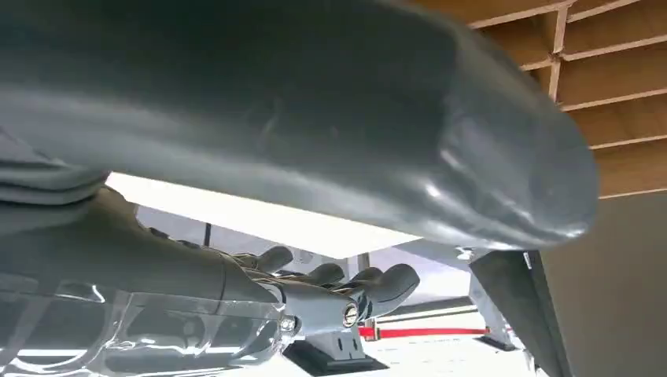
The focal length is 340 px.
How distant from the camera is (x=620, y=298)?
0.879 feet

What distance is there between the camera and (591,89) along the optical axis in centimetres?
16.8

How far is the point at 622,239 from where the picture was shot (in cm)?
28.9

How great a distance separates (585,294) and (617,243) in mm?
54

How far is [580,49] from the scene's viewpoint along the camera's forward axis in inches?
6.16

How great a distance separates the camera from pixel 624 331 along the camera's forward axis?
25.6cm

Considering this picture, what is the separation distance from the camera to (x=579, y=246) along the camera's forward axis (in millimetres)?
305

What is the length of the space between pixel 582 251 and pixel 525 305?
516 millimetres

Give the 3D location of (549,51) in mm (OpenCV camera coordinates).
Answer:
(96, -63, 150)

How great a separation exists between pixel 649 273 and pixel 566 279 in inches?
2.17

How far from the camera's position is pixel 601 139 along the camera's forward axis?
17.9cm

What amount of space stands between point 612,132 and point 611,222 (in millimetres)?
171

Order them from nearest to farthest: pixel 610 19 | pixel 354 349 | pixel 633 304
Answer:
1. pixel 610 19
2. pixel 633 304
3. pixel 354 349

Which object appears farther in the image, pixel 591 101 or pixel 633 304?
pixel 633 304

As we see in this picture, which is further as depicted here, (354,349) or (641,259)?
(354,349)

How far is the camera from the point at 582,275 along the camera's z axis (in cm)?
29.1

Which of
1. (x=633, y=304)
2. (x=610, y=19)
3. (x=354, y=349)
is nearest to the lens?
(x=610, y=19)

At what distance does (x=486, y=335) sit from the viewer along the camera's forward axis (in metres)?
3.168

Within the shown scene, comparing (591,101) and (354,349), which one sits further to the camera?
(354,349)

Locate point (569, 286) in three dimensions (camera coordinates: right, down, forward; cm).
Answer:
(20.5, 8.3, 29.3)

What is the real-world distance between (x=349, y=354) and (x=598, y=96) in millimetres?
1478

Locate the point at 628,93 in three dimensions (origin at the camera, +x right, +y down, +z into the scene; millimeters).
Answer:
(143, -48, 164)
